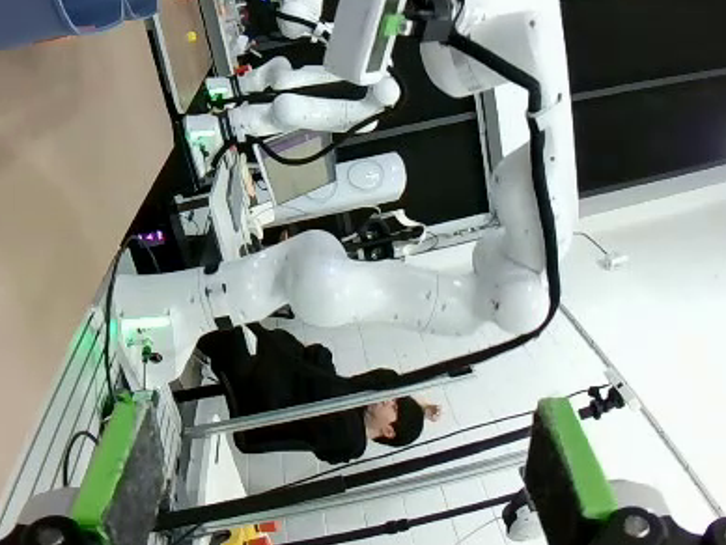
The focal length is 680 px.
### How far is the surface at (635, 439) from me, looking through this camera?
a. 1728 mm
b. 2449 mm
b

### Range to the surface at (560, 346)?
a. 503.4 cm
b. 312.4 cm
b

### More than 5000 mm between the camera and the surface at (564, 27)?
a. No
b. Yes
a

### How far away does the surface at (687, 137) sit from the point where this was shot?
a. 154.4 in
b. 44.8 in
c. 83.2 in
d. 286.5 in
a

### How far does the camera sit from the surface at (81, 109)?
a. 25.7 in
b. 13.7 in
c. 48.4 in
a

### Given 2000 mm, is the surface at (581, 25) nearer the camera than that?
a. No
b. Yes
a

